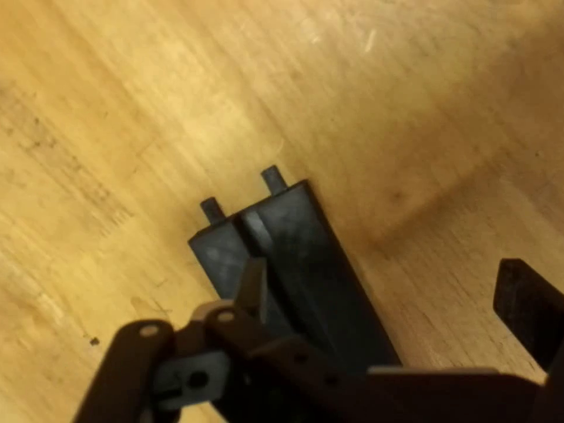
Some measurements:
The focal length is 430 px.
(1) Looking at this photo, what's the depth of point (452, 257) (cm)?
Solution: 20.4 cm
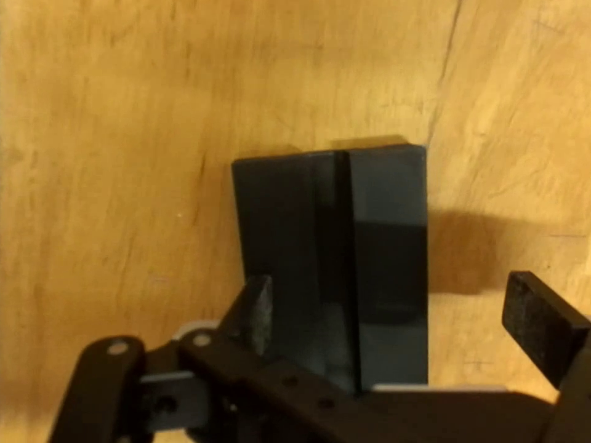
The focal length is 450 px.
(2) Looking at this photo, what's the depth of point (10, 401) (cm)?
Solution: 17.0 cm
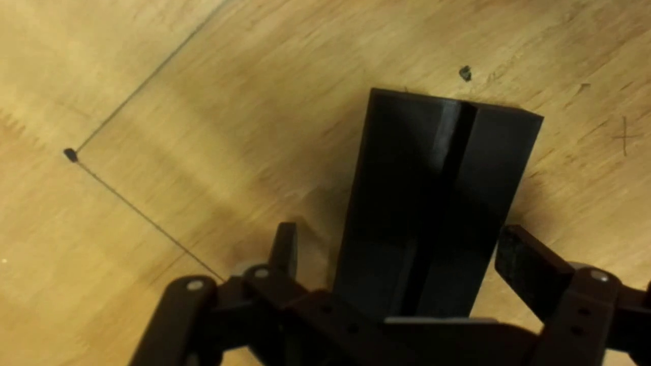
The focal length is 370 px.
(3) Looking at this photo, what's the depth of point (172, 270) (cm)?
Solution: 18.0 cm
